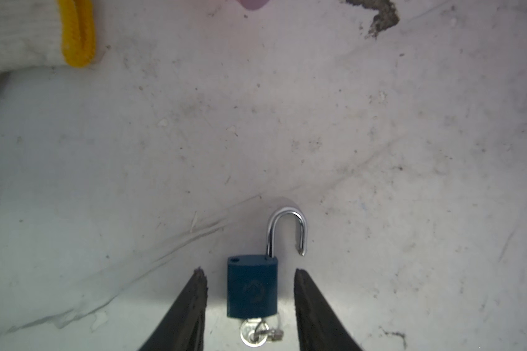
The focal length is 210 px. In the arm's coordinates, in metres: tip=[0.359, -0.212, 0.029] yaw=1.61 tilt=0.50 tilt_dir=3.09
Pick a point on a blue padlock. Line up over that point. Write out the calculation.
Blue padlock: at (251, 269)
Going straight down, the gripper lands at: (250, 279)
Offset right in the image ≈ 0.000 m
Offset up in the image ≈ 0.004 m
Image right, in the arm's axes = (cos(yaw), sin(yaw)) = (cos(1.61), sin(1.61)) = (-0.039, 0.999)
Image up, in the arm's axes = (-sin(yaw), cos(yaw)) = (-0.999, -0.039)
Move = offset right × image right + offset up × image up = 0.000 × (-0.039, 0.999) + 0.004 × (-0.999, -0.039) = (-0.004, 0.000) m
Target = tip + move = (0.359, -0.212) + (-0.004, 0.000) = (0.355, -0.212) m
Length of the move = √((-0.004)² + 0.000²) = 0.004 m
Lined up to begin with (within 0.02 m)? 0.004 < 0.02, so yes
